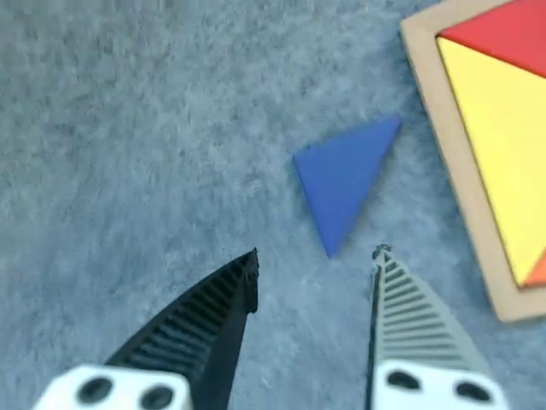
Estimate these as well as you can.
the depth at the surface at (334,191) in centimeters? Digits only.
16.2

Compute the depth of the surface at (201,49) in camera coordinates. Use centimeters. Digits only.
17.2

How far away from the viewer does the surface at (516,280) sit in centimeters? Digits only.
14.7

